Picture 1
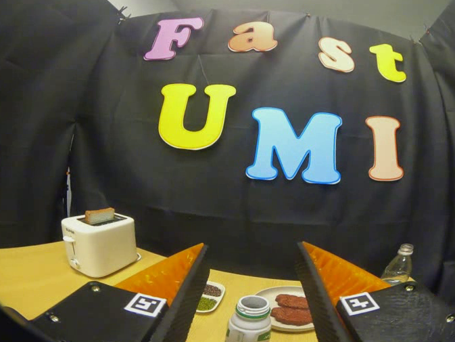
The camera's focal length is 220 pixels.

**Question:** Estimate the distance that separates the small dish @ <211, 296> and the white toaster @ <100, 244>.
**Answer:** Around 11.7 inches

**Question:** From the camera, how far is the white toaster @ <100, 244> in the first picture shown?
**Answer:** Around 17.8 inches

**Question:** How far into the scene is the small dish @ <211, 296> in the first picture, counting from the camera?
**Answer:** Around 16.8 inches

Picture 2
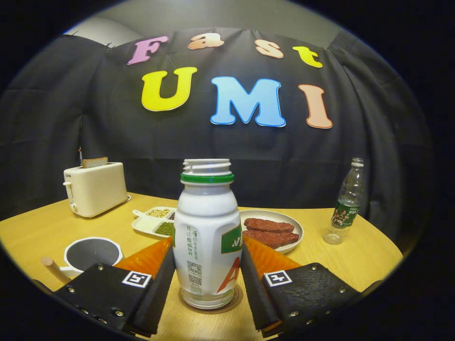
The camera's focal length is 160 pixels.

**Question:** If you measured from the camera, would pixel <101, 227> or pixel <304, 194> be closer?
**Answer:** Pixel <101, 227>

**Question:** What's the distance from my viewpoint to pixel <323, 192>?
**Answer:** Around 26.1 inches

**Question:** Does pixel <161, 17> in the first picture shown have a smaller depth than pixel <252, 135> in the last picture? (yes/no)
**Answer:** No

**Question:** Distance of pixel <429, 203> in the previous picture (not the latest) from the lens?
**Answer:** Around 23.0 inches

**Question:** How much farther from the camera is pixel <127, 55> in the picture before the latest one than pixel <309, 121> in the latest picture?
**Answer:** 12.3 inches

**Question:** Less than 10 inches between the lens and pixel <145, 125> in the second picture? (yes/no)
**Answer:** No

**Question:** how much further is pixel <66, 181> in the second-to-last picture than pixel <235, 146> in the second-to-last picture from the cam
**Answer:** Around 5.1 inches

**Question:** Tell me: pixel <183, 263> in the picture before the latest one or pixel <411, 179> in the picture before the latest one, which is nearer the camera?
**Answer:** Pixel <183, 263> in the picture before the latest one

